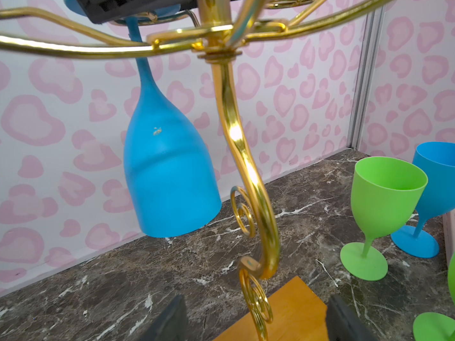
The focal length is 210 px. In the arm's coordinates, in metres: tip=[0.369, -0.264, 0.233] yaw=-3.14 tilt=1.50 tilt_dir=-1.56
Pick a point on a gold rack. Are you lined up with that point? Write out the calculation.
Gold rack: pixel (244, 166)
Going straight down, the gripper lands: below the image
Offset right in the image ≈ 0.000 m
Offset up in the image ≈ 0.026 m
Image right, in the arm's axes = (cos(yaw), sin(yaw)) = (cos(-3.14), sin(-3.14)) = (-1.000, -0.002)
Image up, in the arm's axes = (-sin(yaw), cos(yaw)) = (0.002, -1.000)
Move = offset right × image right + offset up × image up = 0.000 × (-1.000, -0.002) + 0.026 × (0.002, -1.000) = (0.000, -0.026) m
Target = tip + move = (0.369, -0.264) + (0.000, -0.026) = (0.369, -0.290) m
Distance to move = √(0.000² + (-0.026)²) = 0.026 m
Lined up (within 0.02 m)? 0.026 ≥ 0.02, so no
